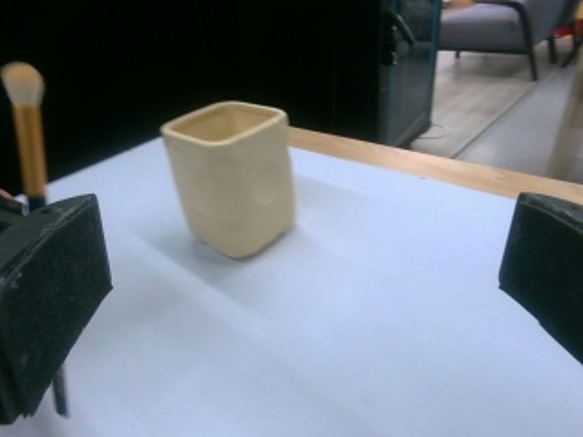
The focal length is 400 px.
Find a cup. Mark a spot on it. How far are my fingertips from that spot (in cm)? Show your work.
Where the fingertips would meet: pixel (306, 240), depth ≈ 11.2 cm
Cup: pixel (231, 178), depth ≈ 29.7 cm
Ahead = object depth − fingertip depth = 29.7 − 11.2 = 18.5 cm
Right of the fingertips ≈ -4.2 cm
Down from the fingertips ≈ -3.6 cm
Total distance = √(ahead² + right² + down²) = √(18.5² + (-4.2)² + (-3.6)²) = 19.3 cm
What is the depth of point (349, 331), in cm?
26.8
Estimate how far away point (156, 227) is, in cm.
40.6
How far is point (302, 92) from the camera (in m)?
1.460
